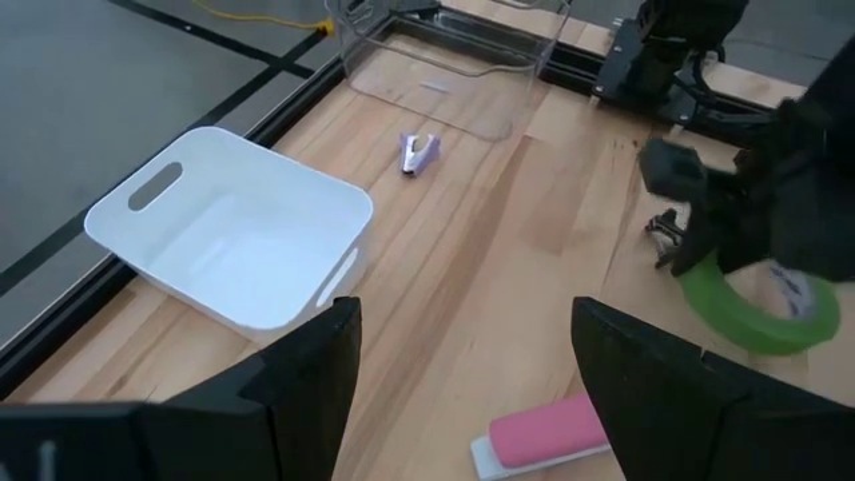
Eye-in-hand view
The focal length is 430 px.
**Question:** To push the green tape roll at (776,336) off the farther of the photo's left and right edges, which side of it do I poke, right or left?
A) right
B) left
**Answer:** A

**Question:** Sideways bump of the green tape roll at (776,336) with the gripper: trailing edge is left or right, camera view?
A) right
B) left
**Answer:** B

